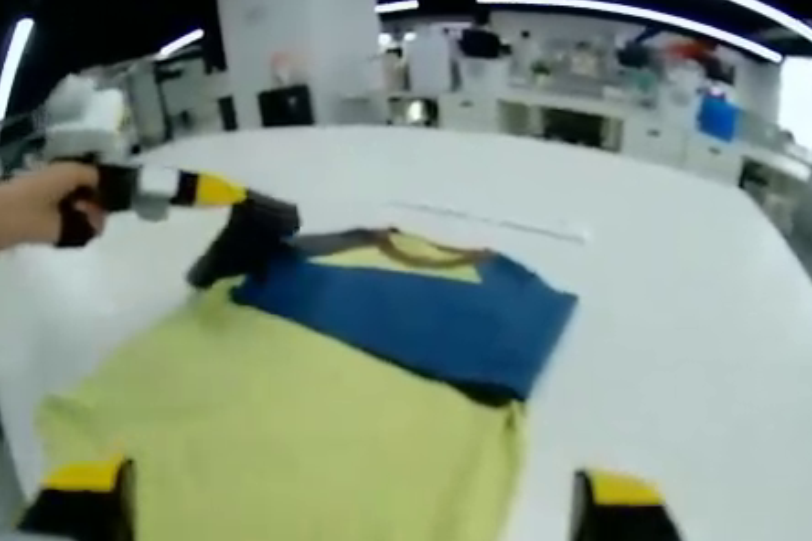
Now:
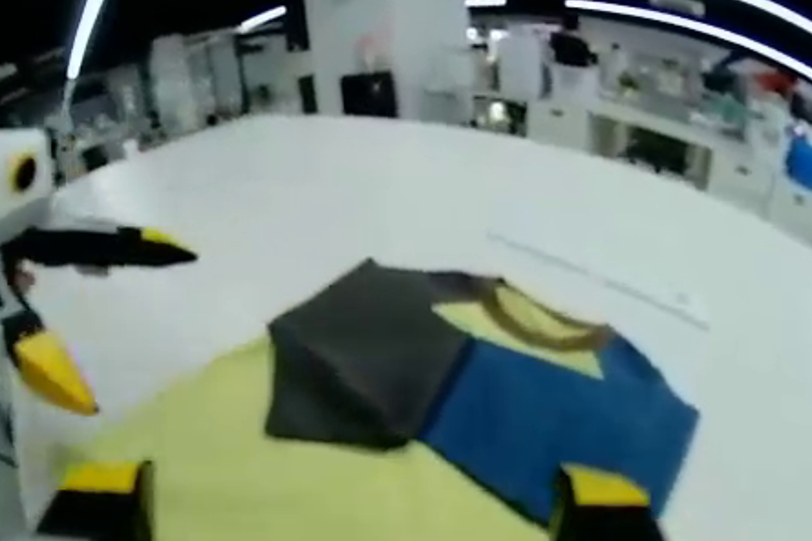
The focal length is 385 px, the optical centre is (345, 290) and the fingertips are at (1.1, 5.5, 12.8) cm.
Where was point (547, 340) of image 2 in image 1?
[431, 263]
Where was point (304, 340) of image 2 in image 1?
[234, 291]
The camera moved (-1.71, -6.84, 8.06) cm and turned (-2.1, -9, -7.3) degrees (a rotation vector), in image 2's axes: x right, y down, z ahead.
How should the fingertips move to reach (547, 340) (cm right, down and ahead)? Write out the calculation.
Match in image 1: (431, 263)
Lens distortion: too large to triangulate
Depth ≈ 29.1 cm
Right of the camera ≈ 17.0 cm
Down from the camera ≈ 4.2 cm
From the fingertips = (right, down, depth) − fingertips = (17.0, 4.2, 29.1) − (1.1, 5.5, 12.8) = (15.9, -1.3, 16.3) cm
Would the fingertips close on that exact spot? no
